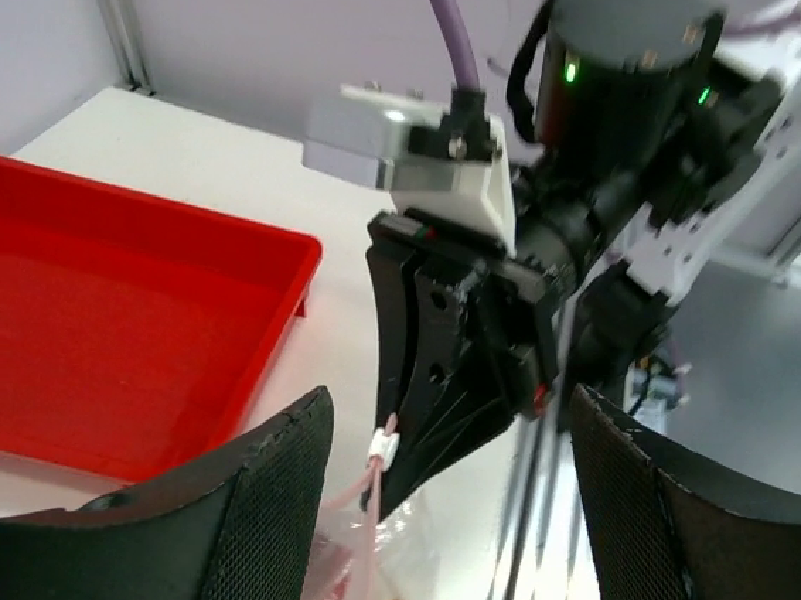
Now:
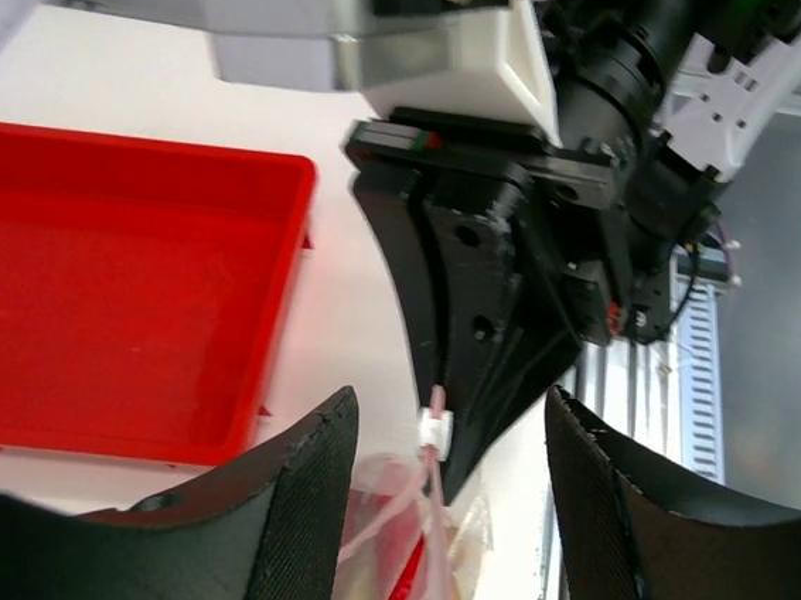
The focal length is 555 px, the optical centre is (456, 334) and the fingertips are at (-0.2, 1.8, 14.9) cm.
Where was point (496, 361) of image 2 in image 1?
[441, 403]
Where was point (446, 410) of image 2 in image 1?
[396, 432]
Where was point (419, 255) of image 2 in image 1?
[403, 309]
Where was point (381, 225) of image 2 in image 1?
[380, 282]
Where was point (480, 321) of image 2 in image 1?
[435, 368]
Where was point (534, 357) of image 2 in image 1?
[473, 412]
